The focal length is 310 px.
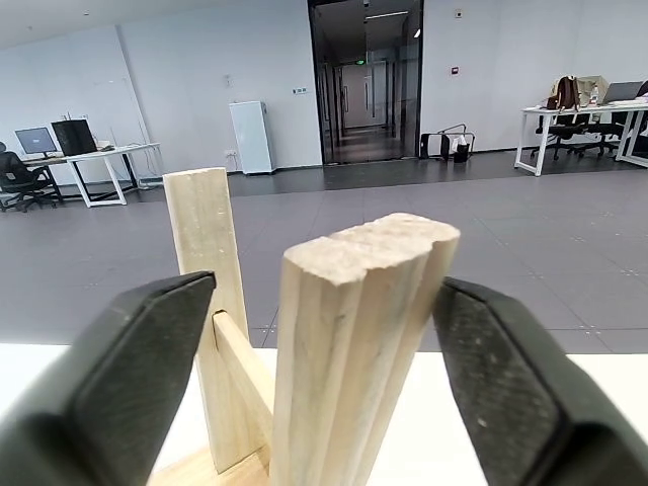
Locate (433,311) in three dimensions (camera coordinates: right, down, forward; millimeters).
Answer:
(34, 15, 94)

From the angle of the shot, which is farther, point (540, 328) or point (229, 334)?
point (229, 334)

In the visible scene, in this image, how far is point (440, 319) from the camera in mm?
92

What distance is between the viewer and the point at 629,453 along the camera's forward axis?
0.155ft

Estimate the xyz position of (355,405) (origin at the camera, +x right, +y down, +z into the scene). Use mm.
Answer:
(10, 44, 93)

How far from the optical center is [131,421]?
0.201 feet

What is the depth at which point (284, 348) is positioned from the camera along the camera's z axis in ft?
0.298

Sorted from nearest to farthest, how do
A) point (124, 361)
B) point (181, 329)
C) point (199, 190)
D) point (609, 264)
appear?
point (124, 361), point (181, 329), point (199, 190), point (609, 264)

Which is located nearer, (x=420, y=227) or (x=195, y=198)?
(x=420, y=227)

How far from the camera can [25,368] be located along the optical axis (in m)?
0.384

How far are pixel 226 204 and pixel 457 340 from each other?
140 millimetres

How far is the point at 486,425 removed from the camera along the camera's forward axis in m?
0.074

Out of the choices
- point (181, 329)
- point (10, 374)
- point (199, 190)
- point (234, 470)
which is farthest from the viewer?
point (10, 374)

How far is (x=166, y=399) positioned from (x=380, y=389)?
2.33 inches

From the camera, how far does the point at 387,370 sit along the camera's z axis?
3.61 inches

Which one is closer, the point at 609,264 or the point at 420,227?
the point at 420,227

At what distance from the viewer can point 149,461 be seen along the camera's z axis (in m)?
0.068

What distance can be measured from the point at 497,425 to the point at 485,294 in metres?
0.030

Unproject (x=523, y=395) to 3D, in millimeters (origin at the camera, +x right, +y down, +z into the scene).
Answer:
(41, 27, 62)

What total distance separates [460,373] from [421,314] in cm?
1.8

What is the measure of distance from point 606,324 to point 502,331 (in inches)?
66.22

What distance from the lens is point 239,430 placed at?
0.233 meters

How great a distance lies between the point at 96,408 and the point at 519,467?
0.084 m
